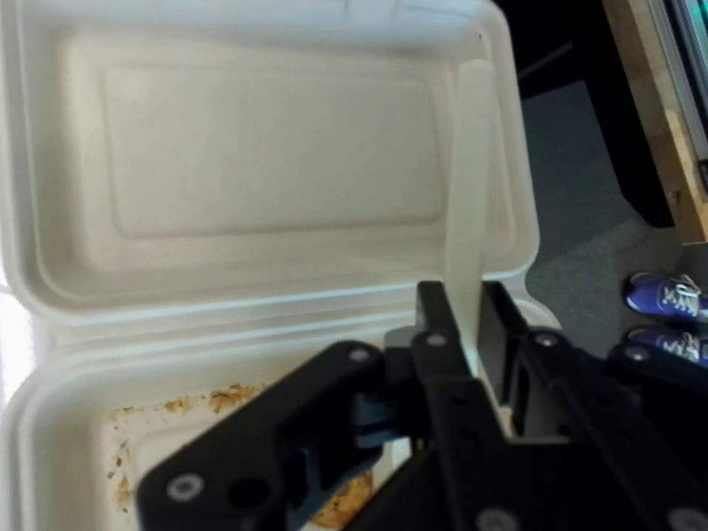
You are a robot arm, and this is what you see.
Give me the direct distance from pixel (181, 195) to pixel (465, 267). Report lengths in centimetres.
14
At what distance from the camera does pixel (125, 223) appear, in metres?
0.23
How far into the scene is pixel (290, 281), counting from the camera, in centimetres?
23
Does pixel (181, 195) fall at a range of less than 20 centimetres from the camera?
No
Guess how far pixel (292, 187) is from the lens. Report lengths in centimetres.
26
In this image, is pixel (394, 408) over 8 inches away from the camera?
No
